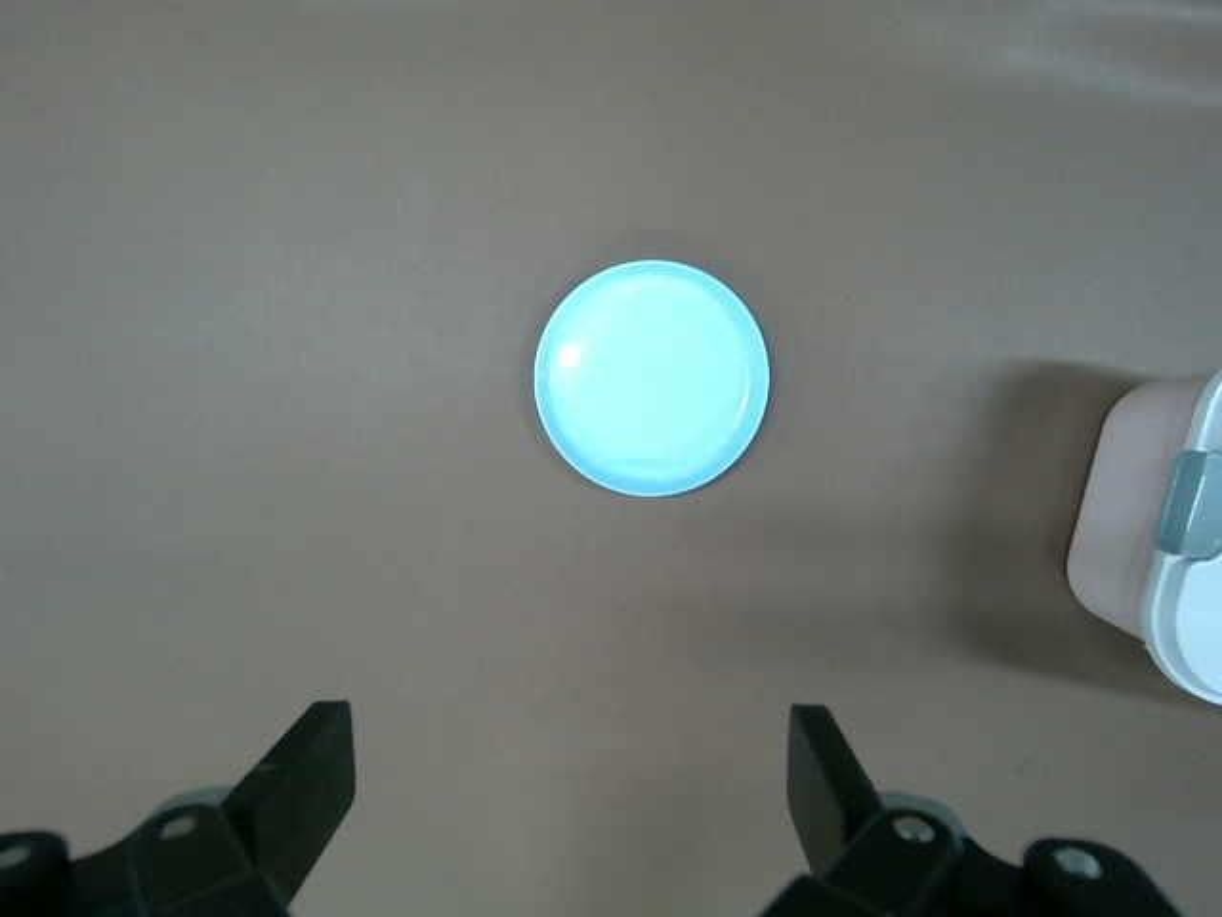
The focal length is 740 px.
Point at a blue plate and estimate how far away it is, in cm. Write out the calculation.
Pixel: (652, 363)
Edges: (652, 260), (652, 495)
Size in the image = 495 - 260 = 235 px
True size ≈ 18.6 cm
Distance = focal length * true size / size in the image = 740 * 18.6 / 235 = 58.6 cm
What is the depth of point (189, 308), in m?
0.606
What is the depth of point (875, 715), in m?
0.620
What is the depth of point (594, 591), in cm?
61.7
